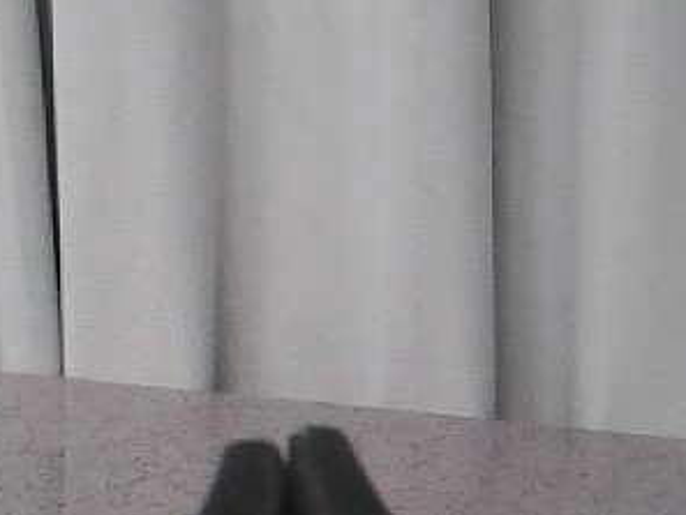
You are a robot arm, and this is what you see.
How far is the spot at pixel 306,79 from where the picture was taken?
around 26.0 inches
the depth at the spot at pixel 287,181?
around 26.5 inches
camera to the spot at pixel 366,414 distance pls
around 25.8 inches
